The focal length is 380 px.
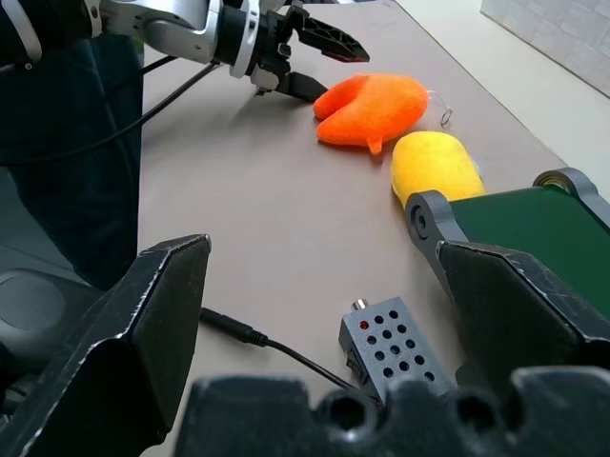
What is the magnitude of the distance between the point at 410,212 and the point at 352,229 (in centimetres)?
6.5

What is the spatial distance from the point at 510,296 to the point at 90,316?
76mm

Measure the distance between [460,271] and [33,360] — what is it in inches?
13.64

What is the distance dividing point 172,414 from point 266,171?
0.290 meters

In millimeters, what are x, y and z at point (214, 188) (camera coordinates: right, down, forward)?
(-75, -35, 333)

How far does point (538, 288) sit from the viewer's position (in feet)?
0.217

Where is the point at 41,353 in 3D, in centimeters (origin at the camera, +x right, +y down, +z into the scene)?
(-21.3, 10.3, 30.7)

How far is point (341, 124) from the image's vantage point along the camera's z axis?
1.153ft

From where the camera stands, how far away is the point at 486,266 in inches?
3.15

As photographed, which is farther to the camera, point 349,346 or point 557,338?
point 349,346

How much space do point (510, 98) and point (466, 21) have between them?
0.231m

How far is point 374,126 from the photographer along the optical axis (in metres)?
0.345

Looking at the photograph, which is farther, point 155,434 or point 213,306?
point 213,306

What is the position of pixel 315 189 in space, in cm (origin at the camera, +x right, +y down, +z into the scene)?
(1.4, -3.4, 33.3)

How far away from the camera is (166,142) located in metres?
0.373

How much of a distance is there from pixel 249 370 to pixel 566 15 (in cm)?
53.0

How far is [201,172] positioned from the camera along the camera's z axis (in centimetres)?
34.5

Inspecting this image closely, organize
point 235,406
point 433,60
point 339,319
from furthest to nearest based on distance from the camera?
point 433,60
point 339,319
point 235,406

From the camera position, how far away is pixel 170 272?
2.83 inches

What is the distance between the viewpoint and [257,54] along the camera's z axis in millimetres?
345

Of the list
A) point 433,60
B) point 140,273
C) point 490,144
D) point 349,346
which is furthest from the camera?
point 433,60

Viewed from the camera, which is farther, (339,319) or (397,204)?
(397,204)

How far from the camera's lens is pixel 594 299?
0.188m
